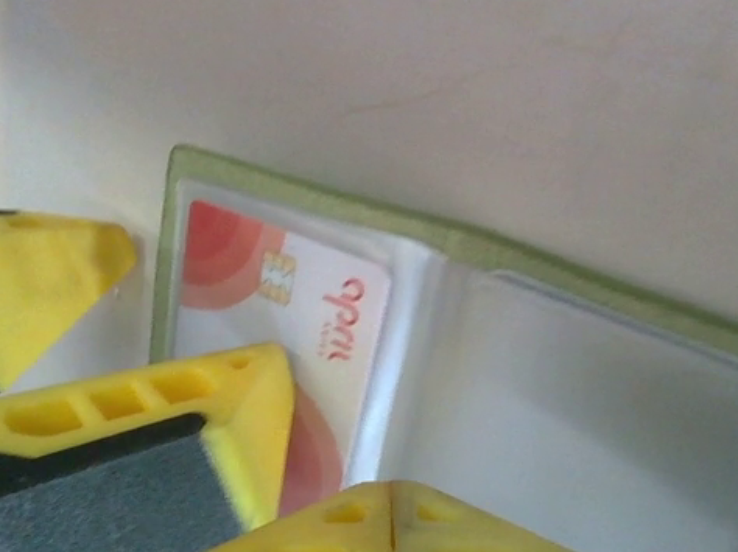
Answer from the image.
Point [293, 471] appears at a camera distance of 15.0 centimetres.
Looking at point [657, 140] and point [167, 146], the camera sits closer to point [657, 140].
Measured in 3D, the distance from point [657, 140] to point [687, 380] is 4.1 centimetres.
